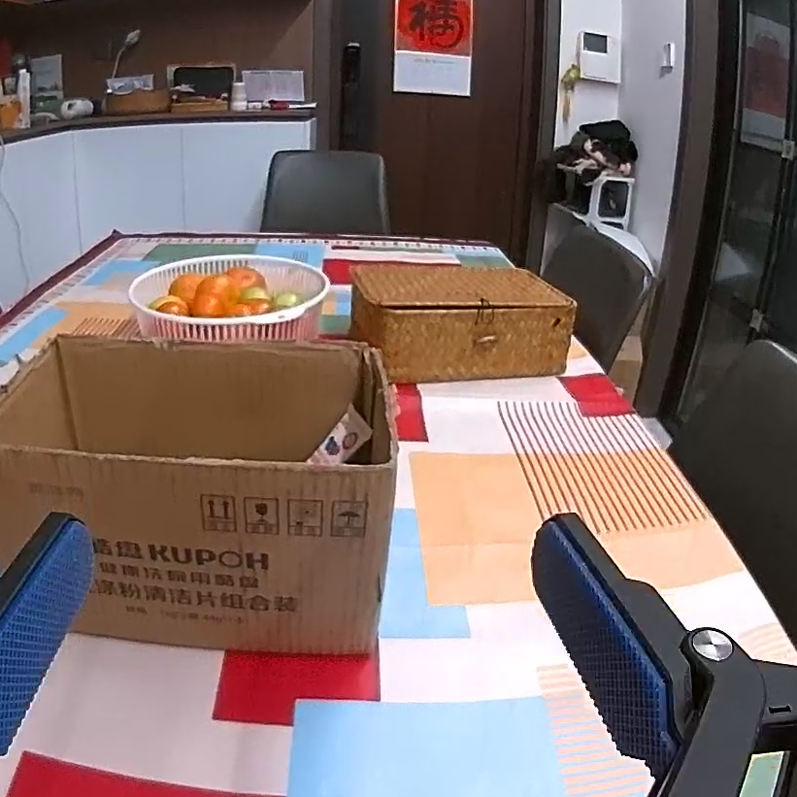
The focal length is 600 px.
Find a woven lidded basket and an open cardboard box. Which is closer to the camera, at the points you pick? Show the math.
Woven lidded basket: pixel (465, 321), depth ≈ 65.0 cm
Open cardboard box: pixel (198, 533), depth ≈ 28.8 cm
Compare the depths: 28.8 < 65.0
Answer: open cardboard box
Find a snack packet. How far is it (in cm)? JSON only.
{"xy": [341, 441], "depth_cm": 40.0}
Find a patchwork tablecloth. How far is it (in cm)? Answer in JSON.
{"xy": [460, 649], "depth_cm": 33.8}
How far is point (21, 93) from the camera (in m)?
1.694
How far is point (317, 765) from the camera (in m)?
0.264
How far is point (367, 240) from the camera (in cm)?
128.6
